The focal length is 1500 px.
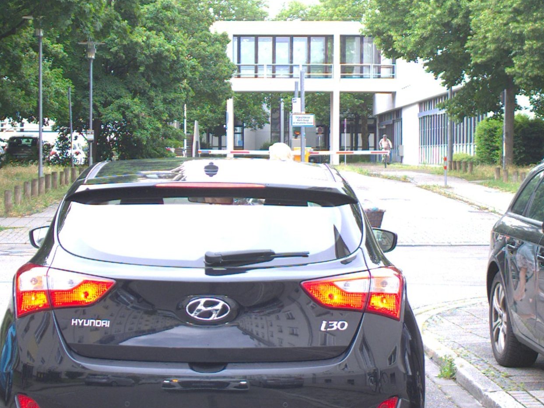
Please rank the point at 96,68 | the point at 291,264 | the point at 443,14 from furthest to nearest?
1. the point at 96,68
2. the point at 443,14
3. the point at 291,264

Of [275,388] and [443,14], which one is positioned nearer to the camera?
[275,388]

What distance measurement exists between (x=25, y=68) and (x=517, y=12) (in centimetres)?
1559

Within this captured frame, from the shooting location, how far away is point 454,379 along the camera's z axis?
9977mm

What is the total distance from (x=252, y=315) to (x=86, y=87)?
174 feet

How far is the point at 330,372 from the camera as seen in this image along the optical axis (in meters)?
5.68

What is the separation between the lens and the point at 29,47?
1883 inches

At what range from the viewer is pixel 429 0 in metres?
49.3

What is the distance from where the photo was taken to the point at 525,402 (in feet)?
29.1

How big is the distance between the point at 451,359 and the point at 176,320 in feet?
17.7

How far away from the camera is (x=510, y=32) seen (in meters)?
45.0

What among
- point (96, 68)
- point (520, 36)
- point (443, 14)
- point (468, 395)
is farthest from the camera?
point (96, 68)

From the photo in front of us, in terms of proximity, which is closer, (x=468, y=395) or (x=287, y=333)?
(x=287, y=333)

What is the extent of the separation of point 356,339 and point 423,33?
1747 inches

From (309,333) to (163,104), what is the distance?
176 ft

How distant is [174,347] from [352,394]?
700 mm

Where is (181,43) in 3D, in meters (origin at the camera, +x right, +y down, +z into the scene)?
(-3.54, -6.29, 58.94)

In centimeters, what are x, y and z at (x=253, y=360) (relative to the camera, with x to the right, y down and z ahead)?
(-7, 59, 567)

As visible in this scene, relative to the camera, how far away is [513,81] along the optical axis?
53.0 metres

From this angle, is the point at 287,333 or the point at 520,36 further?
the point at 520,36

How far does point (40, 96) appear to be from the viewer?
176 feet

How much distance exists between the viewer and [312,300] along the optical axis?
5.74 metres

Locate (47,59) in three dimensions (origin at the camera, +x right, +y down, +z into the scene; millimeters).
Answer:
(-7739, -4944, 51447)
